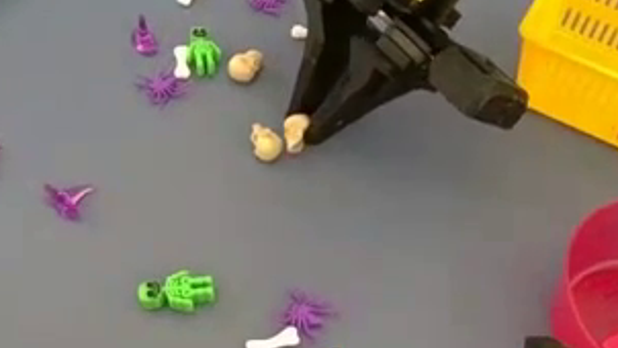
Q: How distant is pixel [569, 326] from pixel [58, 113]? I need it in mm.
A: 299 mm
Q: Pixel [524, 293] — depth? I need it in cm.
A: 34.1 cm
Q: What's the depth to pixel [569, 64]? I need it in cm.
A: 38.5 cm
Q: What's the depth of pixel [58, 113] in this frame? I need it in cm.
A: 39.3 cm
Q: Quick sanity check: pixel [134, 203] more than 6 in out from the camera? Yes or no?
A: yes
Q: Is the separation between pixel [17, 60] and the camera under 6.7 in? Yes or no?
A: no
